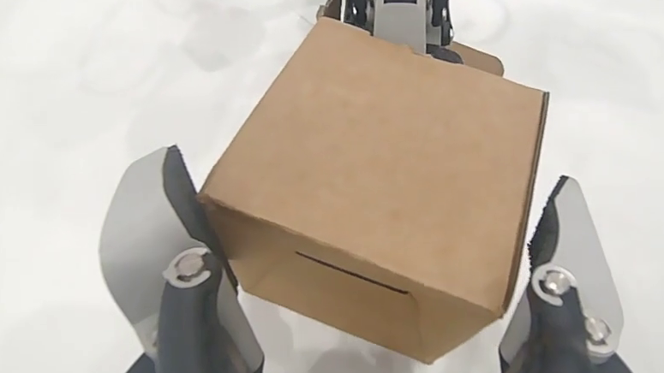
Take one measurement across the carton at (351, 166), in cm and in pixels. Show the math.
Actual size ≈ 8.0 cm
Edges: (243, 124), (525, 236)
Size in pixels = √((525 − 243)² + (236 − 124)²) = 303 px
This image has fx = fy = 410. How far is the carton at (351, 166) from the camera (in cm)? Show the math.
Distance from the camera = focal length × actual size / size in pixels = 410 × 8.0 / 303 = 10.8 cm
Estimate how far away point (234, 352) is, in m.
0.080
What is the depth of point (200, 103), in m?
0.217
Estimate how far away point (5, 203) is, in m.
0.173
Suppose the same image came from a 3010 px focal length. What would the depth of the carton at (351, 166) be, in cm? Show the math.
Distance from the camera = focal length × actual size / size in pixels = 3010 × 8.0 / 303 = 79.5 cm
